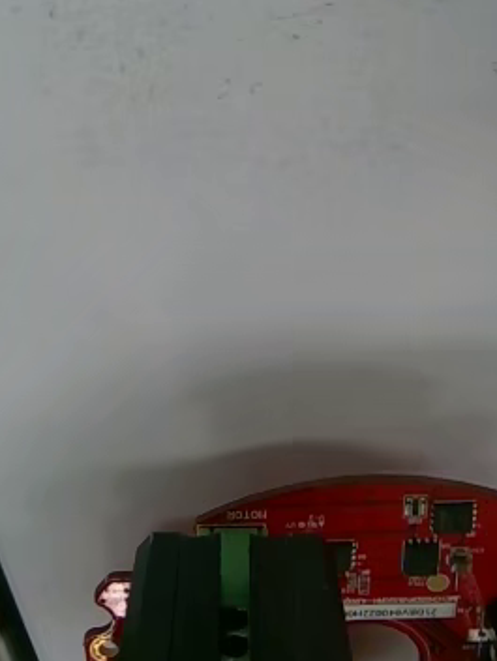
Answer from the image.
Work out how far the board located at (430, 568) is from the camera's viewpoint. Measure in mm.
Around 123 millimetres.
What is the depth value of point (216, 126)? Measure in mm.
Around 95 millimetres.
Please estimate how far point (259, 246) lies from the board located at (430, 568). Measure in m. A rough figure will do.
Around 0.06 metres.
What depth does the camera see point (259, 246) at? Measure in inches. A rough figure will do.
Around 4 inches.
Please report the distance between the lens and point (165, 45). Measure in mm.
Around 89 millimetres.
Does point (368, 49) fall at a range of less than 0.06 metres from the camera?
No.
